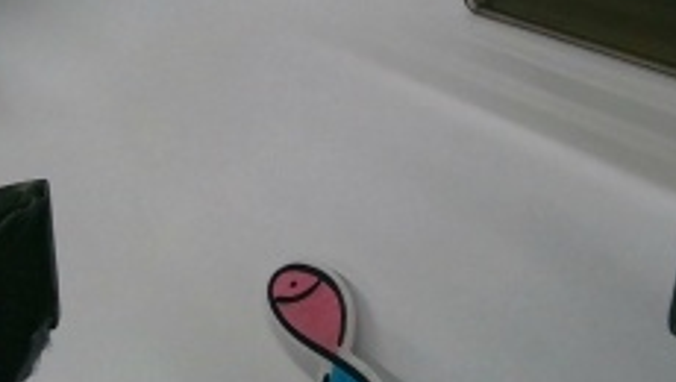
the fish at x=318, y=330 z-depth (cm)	17.6
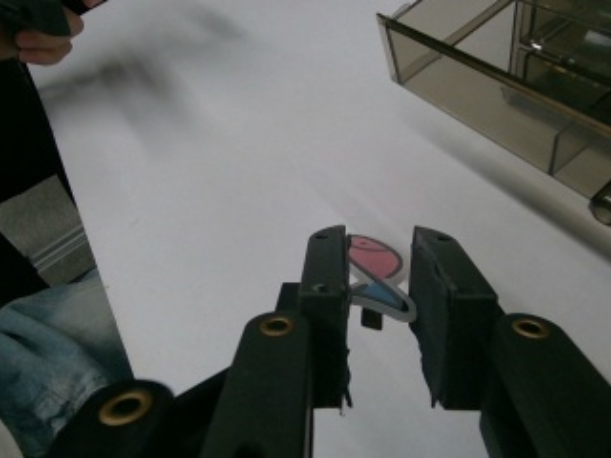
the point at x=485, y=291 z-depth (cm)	7.2
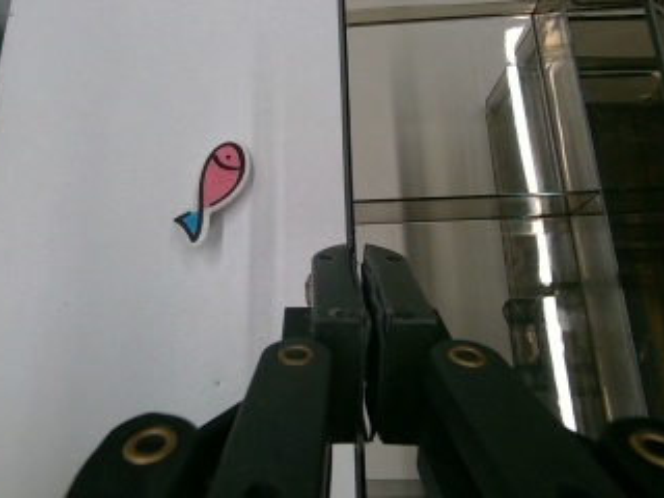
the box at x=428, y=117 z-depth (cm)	22.3
